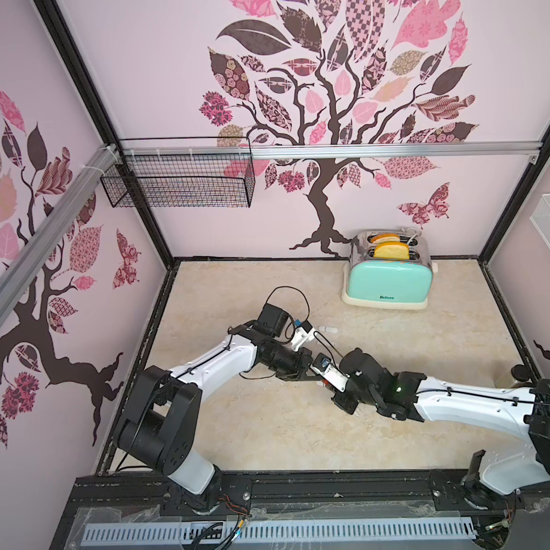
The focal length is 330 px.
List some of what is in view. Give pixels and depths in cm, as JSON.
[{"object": "glass jar black lid", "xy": [520, 372], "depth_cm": 84.5}, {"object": "mint green toaster", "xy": [386, 269], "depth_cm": 97.2}, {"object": "black wire basket", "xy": [188, 172], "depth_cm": 95.9}, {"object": "white slotted cable duct", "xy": [376, 530], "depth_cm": 71.3}, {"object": "toast slice", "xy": [392, 250], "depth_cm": 98.2}]
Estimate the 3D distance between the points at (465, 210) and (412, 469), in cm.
82.3
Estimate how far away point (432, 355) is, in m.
0.986
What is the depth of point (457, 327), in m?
1.048
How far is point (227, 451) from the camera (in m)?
0.820
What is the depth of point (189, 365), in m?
0.519
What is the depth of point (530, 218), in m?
0.949
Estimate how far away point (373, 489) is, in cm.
76.2
